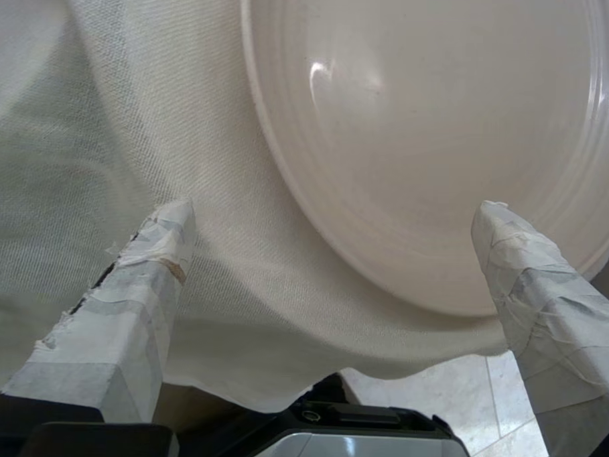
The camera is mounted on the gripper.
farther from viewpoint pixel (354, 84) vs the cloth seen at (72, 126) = pixel (354, 84)
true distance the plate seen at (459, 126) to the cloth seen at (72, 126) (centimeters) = 14.2
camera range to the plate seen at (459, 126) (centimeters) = 17.9
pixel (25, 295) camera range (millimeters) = 156
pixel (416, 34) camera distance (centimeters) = 16.8
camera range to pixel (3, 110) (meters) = 0.126
